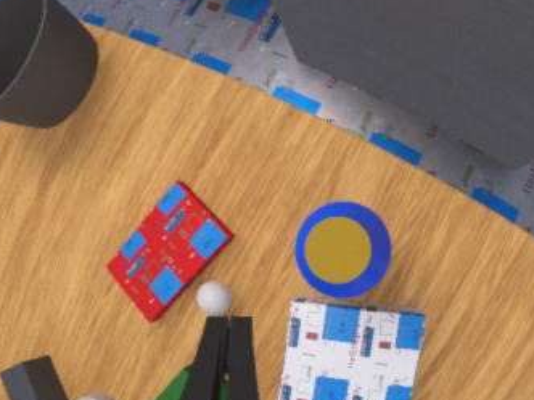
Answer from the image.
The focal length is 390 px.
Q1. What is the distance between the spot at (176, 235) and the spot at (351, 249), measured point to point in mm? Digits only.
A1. 183

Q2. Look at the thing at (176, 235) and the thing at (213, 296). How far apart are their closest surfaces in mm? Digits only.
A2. 11

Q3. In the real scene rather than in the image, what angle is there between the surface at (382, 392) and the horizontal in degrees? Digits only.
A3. 0

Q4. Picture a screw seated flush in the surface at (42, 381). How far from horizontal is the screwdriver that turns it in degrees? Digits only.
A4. 0

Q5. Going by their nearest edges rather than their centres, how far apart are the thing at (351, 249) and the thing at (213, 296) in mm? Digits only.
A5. 72

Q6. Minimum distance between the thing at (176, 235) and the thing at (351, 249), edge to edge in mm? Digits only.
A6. 66

